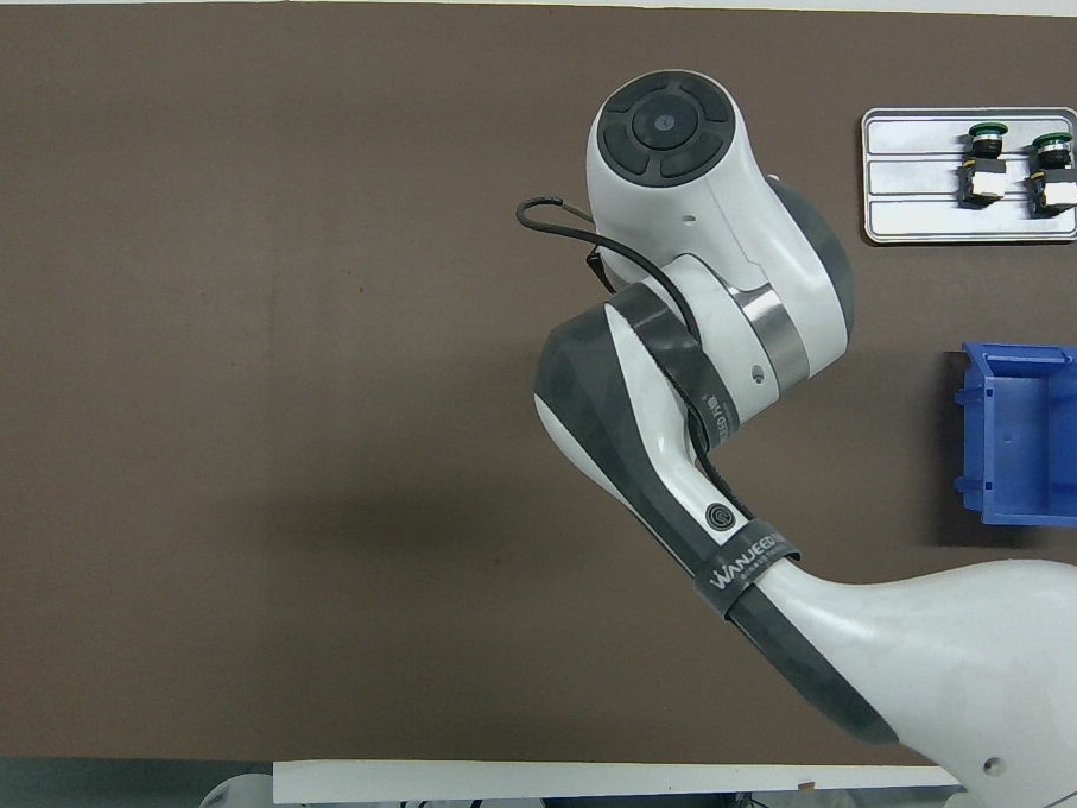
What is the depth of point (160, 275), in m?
0.853
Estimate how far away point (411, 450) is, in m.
0.845
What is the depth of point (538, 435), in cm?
84.7
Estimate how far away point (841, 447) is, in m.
0.846
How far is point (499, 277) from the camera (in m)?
0.863
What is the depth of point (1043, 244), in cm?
86.7
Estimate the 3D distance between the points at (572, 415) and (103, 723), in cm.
72.0
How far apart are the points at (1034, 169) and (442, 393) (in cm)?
67.1
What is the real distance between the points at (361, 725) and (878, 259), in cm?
71.7
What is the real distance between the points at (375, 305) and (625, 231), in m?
0.502
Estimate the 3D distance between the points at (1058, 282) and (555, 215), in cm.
54.0
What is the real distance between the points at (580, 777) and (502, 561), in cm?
22.8
